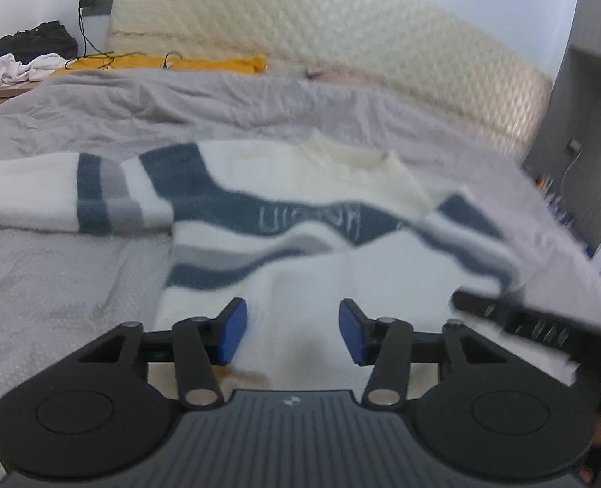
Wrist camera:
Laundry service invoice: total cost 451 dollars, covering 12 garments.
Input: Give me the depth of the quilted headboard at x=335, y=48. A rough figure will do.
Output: 85 centimeters
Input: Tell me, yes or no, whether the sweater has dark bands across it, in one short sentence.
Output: Yes, the sweater has dark bands across it.
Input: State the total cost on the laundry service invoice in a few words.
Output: 451 dollars
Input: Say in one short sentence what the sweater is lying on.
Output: The sweater is lying on a grey bedspread.
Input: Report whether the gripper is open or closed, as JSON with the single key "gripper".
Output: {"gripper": "open"}
